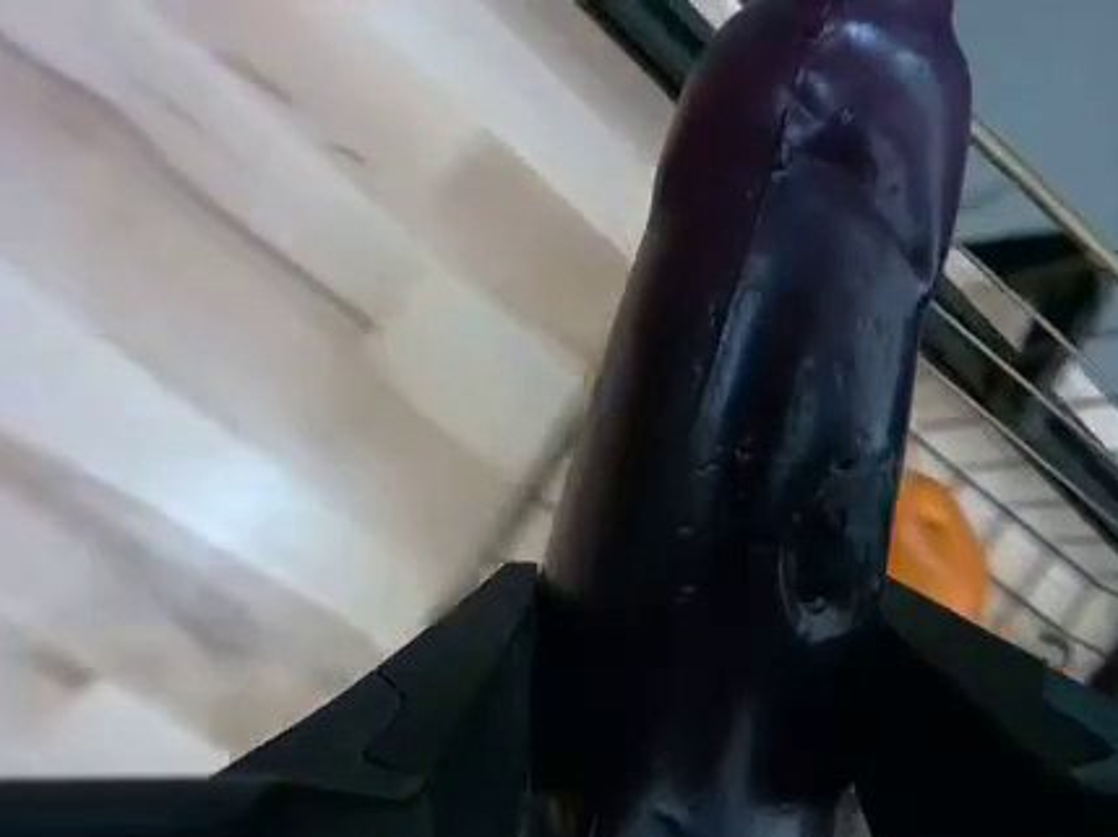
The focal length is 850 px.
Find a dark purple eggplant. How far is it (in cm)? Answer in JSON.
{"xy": [715, 561], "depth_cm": 8.0}
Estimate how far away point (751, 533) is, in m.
0.079
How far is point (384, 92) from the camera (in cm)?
27.8
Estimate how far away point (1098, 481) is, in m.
0.351
